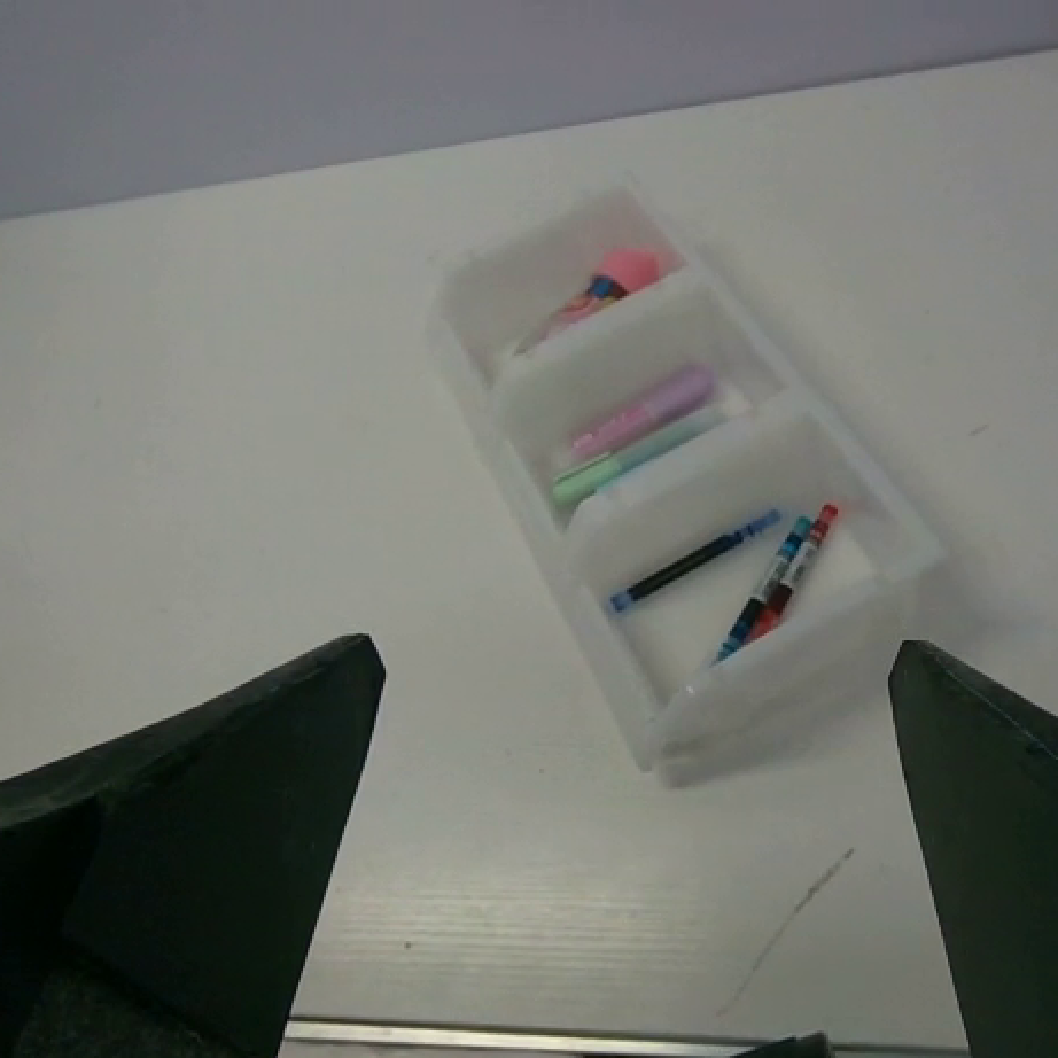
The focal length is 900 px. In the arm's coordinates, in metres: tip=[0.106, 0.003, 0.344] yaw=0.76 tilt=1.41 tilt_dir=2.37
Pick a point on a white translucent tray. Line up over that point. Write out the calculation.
White translucent tray: at (786, 453)
Going straight down, the gripper lands at: (811, 935)
Offset right in the image ≈ 0.009 m (measured parallel to the ground, though from here the point appears left of the landing spot)
Offset up in the image ≈ 0.236 m
Image right, in the arm's axes = (cos(yaw), sin(yaw)) = (cos(0.76), sin(0.76)) = (0.725, 0.689)
Image up, in the arm's axes = (-sin(yaw), cos(yaw)) = (-0.689, 0.725)
Move = offset right * image right + offset up * image up = 0.009 * (0.725, 0.689) + 0.236 * (-0.689, 0.725) = (-0.156, 0.177) m
Target = tip + move = (0.106, 0.003) + (-0.156, 0.177) = (-0.050, 0.180) m
Distance to move = sqrt((-0.156)^2 + 0.177^2) = 0.236 m
Lined up before the move (within 0.02 m)? 0.236 >= 0.02, so no
